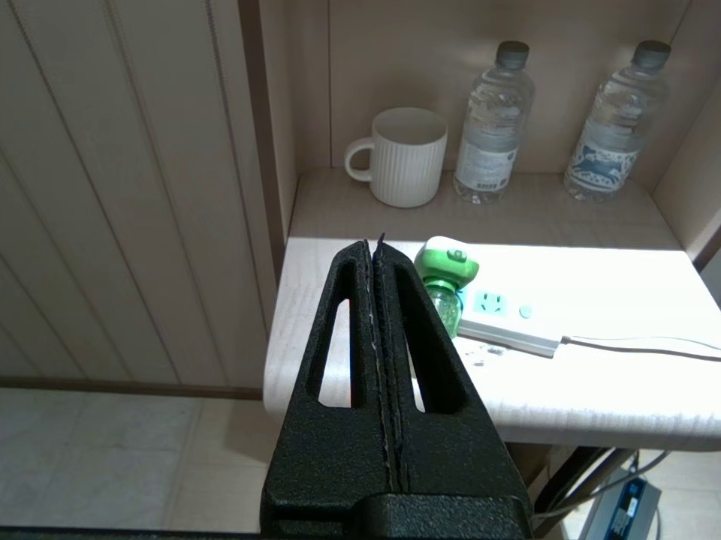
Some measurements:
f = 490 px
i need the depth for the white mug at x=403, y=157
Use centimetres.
The depth is 58.1 centimetres.

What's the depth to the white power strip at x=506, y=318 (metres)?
Approximately 0.486 metres.

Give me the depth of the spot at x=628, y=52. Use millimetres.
About 573 millimetres from the camera.

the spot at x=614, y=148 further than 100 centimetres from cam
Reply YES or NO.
NO

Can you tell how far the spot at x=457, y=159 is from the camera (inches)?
Maybe 26.3 inches.

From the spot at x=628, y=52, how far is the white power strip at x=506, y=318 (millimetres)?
The distance is about 341 millimetres.

